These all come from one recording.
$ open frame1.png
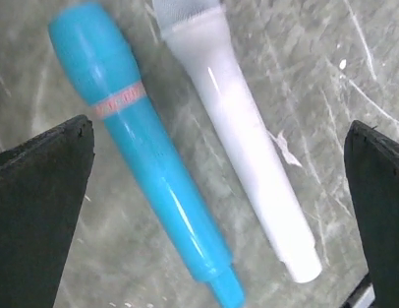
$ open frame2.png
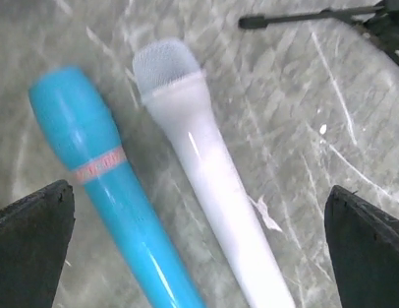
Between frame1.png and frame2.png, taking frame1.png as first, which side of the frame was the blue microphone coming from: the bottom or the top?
the top
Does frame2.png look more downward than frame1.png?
no
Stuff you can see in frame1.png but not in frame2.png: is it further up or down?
down
